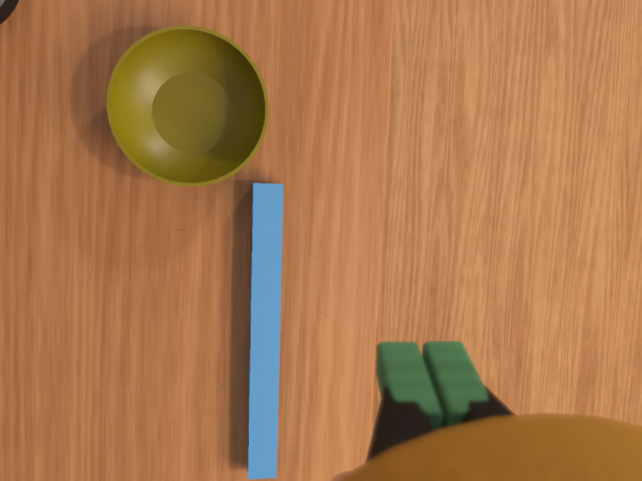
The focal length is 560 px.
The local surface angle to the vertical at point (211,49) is 39°.
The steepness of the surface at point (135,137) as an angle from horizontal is 46°.
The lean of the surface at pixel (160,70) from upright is 55°.
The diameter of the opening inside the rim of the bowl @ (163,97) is 0.105 metres.
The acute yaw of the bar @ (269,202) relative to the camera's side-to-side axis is 88°.
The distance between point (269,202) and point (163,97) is 0.110 metres.
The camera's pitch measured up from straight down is 10°.
